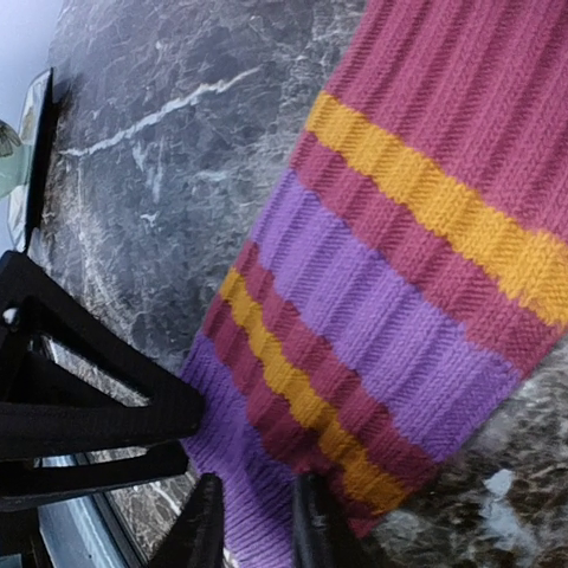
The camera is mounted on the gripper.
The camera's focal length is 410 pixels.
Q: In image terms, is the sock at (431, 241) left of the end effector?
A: No
